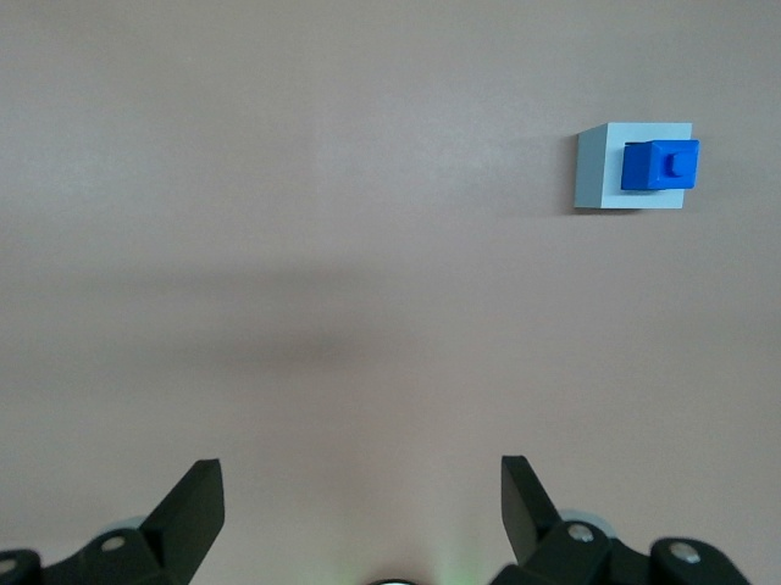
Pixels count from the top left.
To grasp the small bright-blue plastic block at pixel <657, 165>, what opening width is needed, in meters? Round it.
For the small bright-blue plastic block at pixel <657, 165>, the width is 0.05 meters.
